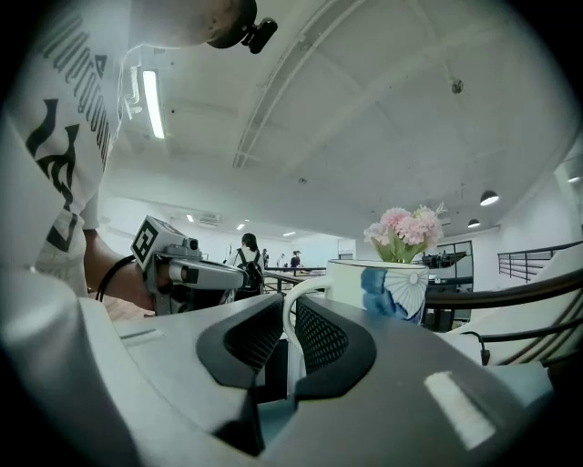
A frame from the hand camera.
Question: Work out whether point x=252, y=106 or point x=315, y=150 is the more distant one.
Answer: point x=315, y=150

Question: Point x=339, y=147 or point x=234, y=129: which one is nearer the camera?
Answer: point x=234, y=129

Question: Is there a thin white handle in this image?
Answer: Yes

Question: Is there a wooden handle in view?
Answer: No

